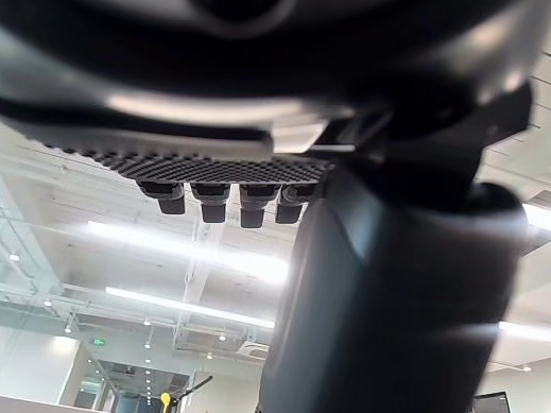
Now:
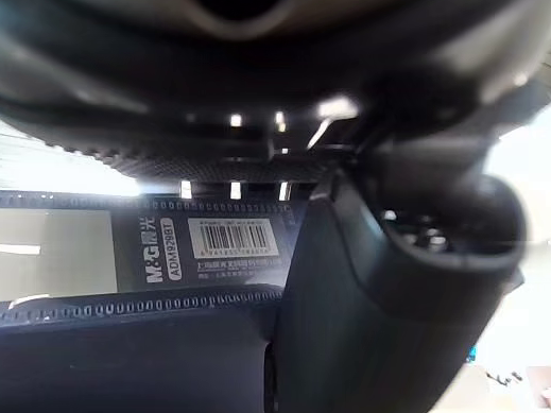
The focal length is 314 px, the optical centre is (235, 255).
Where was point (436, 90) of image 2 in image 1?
on the gripper
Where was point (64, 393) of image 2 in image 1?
out of view
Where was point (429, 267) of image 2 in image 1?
on the gripper
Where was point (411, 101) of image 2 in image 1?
on the gripper
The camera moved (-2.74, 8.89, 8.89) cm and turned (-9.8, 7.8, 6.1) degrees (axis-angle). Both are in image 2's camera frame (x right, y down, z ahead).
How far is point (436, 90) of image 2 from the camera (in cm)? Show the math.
Same point in image 1: it moves with the camera, so can't triangulate
Estimated depth ≈ 4.9 cm
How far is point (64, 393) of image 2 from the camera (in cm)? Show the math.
Same point in image 1: out of view, so can't triangulate
Estimated depth ≈ 7.3 cm
